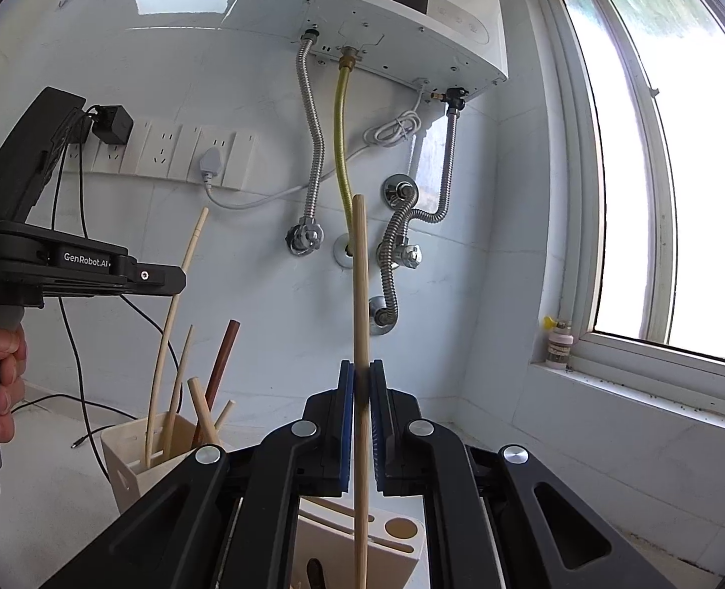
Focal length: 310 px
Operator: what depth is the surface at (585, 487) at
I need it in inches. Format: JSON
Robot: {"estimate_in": 11.3}
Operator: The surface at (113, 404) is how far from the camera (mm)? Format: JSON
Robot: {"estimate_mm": 352}
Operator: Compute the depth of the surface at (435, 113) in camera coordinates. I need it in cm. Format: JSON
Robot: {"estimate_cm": 50.0}
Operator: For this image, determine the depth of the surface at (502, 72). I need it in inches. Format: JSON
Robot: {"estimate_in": 14.0}
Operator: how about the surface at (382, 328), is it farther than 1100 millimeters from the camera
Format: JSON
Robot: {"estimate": false}
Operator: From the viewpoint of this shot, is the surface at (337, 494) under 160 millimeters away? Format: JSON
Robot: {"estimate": true}
